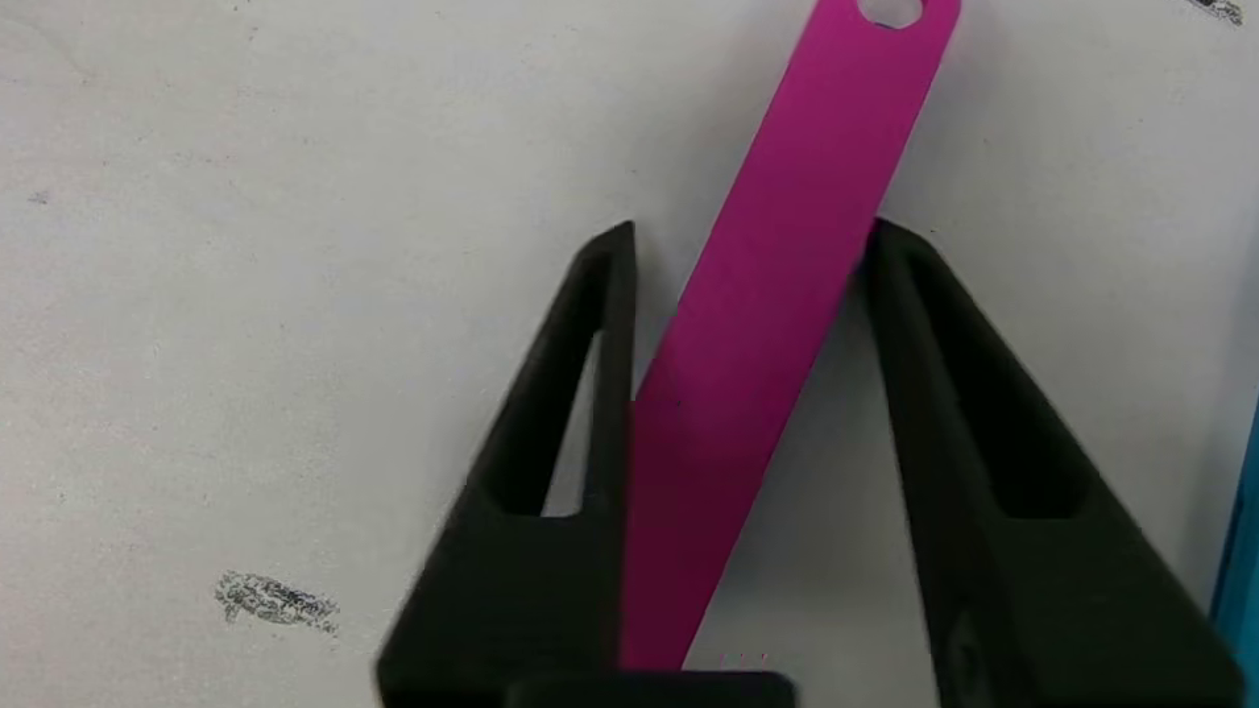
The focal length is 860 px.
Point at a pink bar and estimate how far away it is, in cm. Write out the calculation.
Location: (786, 243)
Edges: (693, 273), (826, 330)
Apparent size = √((826 − 693)² + (330 − 273)²) = 145 px
True size ≈ 2.0 cm
Distance = focal length × true size / apparent size = 860 × 2.0 / 145 = 11.9 cm
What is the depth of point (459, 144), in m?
0.132
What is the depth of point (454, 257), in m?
0.129
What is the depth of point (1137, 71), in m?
0.131
